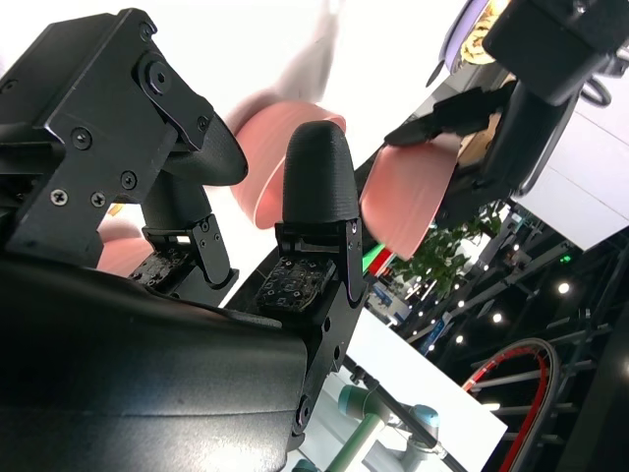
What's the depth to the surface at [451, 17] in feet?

2.0 ft.

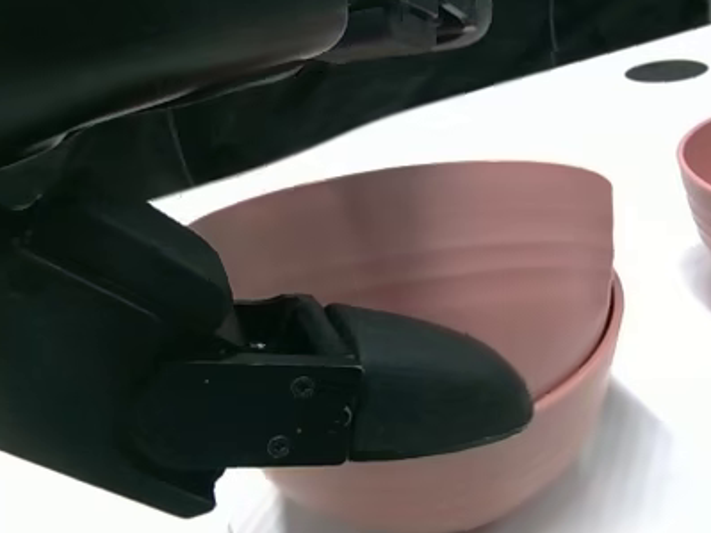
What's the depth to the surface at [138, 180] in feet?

2.7 ft.

